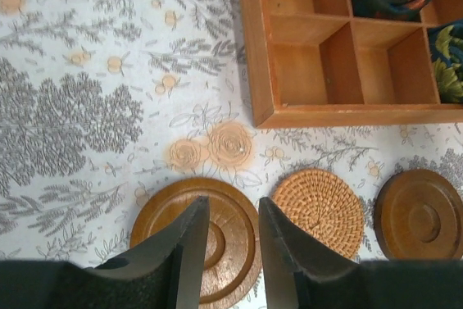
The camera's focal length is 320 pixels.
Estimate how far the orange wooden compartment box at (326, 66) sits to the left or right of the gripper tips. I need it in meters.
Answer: Right: 0.091 m
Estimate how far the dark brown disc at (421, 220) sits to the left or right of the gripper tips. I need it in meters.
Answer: Right: 0.190 m
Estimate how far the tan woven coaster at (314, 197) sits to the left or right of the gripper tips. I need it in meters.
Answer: Right: 0.072 m
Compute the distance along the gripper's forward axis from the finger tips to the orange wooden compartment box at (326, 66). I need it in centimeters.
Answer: About 19.9 cm
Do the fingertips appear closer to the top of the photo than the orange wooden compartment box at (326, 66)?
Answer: No
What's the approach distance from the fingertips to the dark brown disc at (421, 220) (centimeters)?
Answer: About 8.0 cm
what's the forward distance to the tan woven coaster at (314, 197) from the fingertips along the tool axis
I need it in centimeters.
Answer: About 8.2 cm
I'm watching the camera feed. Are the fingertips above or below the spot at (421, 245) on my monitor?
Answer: Above
